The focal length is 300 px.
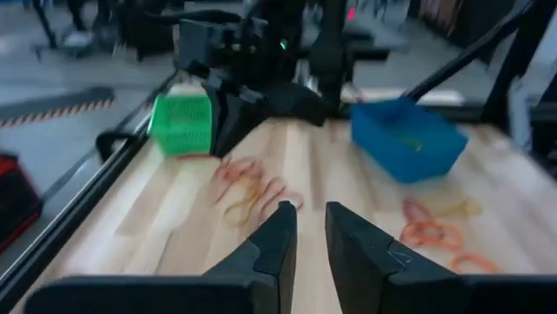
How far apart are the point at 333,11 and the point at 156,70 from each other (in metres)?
3.324

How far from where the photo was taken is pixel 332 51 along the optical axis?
55.9cm

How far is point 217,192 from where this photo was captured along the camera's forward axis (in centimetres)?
45.7

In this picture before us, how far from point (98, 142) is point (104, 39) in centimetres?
426.2

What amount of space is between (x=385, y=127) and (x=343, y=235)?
578 mm

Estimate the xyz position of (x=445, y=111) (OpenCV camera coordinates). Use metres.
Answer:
(0.380, -0.104, 0.662)

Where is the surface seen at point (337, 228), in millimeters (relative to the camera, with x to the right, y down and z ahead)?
(17, 21, 87)

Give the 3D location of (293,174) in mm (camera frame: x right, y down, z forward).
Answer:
(25, 29, 494)

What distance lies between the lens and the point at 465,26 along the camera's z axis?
3.635m

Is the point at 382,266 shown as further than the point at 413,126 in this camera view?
No

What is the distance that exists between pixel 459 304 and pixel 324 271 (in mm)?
328

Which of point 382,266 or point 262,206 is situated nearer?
point 382,266

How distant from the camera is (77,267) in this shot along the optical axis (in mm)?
346

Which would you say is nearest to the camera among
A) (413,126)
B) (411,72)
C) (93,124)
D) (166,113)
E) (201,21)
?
(201,21)

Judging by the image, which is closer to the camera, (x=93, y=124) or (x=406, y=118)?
(x=406, y=118)

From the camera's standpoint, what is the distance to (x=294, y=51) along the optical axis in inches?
12.46

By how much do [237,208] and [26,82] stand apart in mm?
3729

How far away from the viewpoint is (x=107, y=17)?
4.079 metres

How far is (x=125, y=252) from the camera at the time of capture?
1.195ft

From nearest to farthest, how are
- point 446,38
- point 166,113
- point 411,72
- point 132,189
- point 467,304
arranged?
point 467,304, point 132,189, point 166,113, point 411,72, point 446,38

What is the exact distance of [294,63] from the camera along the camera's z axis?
1.057 ft

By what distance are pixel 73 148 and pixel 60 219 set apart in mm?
2027

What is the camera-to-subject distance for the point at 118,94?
9.301ft
